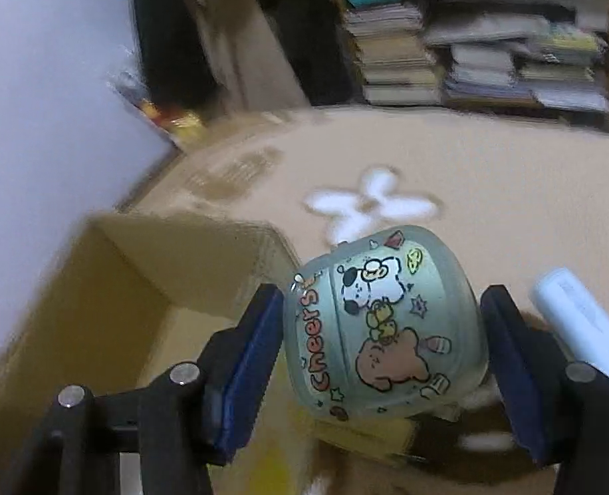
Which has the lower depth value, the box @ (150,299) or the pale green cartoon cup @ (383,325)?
The pale green cartoon cup.
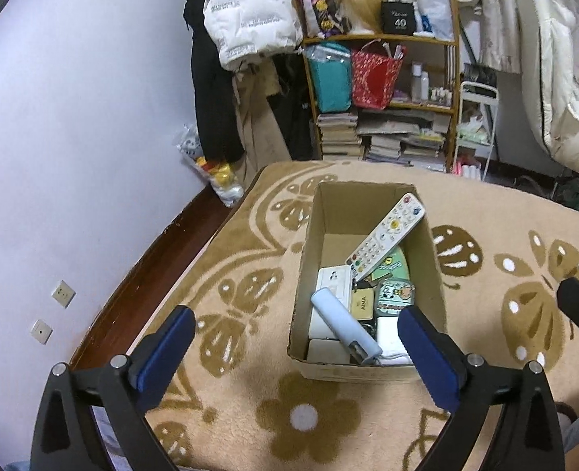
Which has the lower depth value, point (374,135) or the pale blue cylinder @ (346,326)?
The pale blue cylinder @ (346,326).
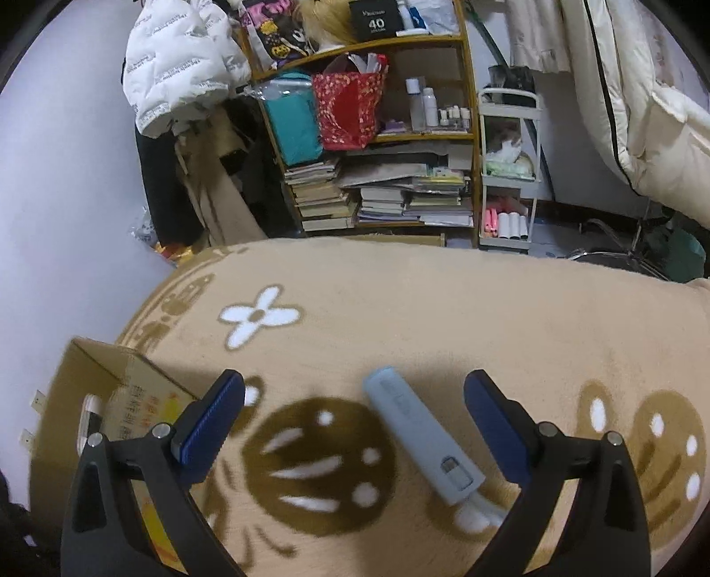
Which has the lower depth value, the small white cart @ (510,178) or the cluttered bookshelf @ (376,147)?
The small white cart.
